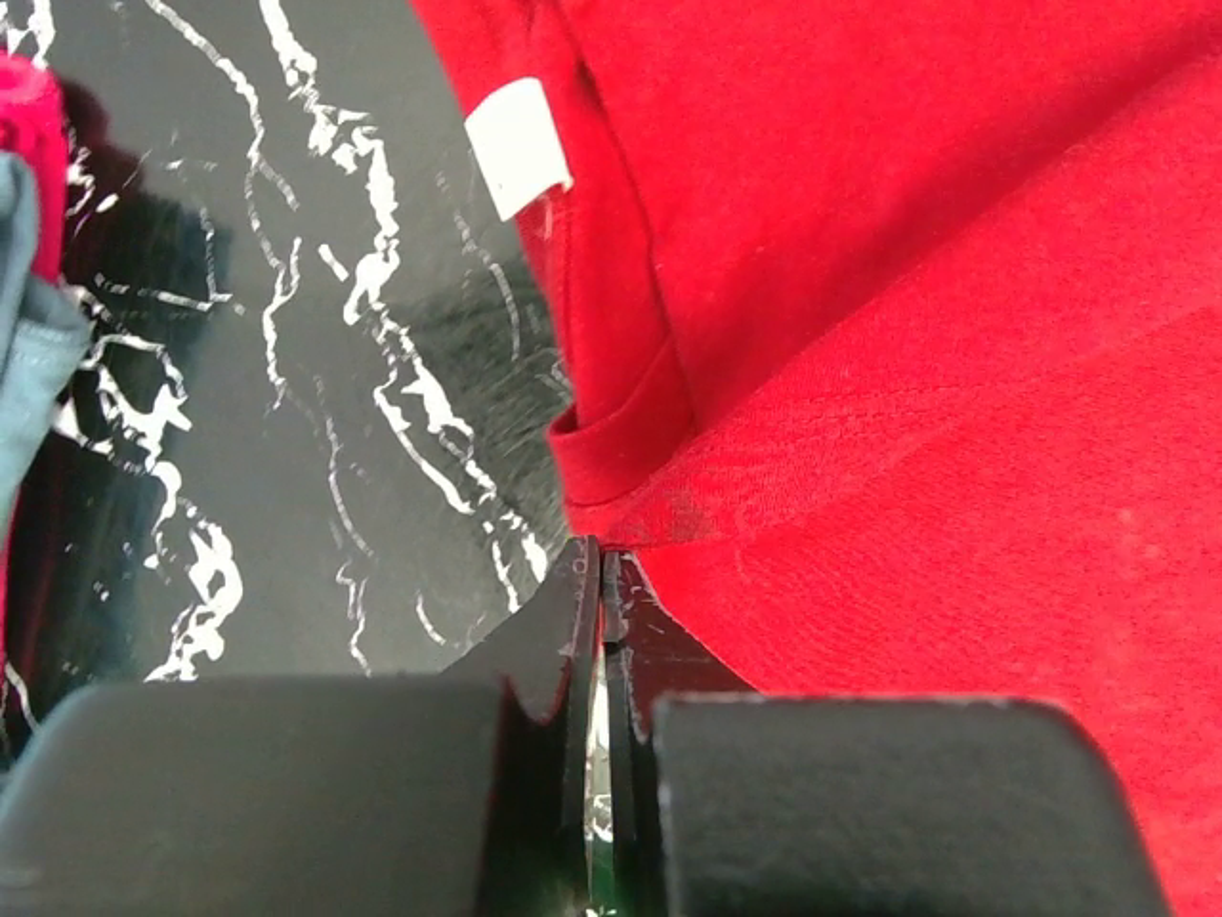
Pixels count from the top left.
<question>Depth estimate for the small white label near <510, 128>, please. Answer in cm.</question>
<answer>about 18.0 centimetres</answer>
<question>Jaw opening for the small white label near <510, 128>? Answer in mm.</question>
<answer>about 21 millimetres</answer>
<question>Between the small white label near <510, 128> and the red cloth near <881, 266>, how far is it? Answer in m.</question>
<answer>about 0.094 metres</answer>
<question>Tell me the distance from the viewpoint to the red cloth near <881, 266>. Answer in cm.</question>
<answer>about 17.3 centimetres</answer>
